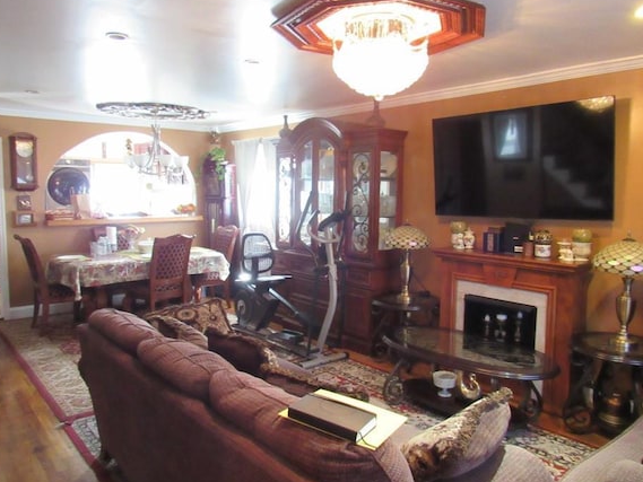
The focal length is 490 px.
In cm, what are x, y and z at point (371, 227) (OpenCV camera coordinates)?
(46, -13, 446)

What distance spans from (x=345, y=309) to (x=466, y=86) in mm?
2279

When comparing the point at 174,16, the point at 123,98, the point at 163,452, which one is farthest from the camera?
the point at 123,98

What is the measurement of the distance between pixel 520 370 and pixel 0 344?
467cm

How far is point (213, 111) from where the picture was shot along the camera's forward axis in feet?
18.1

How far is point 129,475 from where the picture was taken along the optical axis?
2352 mm

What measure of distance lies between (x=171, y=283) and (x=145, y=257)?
0.40 metres

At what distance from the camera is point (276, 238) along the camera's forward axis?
553 centimetres

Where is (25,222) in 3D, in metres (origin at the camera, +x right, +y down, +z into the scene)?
(-3.42, -0.21, 5.66)

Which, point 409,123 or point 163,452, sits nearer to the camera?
point 163,452

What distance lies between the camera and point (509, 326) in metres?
3.66

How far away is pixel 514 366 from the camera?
2.92m

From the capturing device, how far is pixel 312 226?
4.96 metres

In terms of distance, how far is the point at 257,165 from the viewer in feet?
21.1

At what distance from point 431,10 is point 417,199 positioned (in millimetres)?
2453

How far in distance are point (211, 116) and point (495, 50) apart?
389 cm

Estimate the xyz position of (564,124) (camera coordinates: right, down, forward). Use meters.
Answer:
(1.66, -0.79, 3.30)

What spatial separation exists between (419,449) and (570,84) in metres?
3.03

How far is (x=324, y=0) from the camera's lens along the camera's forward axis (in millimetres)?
2067

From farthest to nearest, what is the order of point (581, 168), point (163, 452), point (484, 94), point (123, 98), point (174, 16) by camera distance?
point (123, 98)
point (484, 94)
point (581, 168)
point (174, 16)
point (163, 452)

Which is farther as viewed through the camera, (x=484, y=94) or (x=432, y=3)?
(x=484, y=94)

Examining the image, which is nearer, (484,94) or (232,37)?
(232,37)

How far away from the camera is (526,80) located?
11.9ft
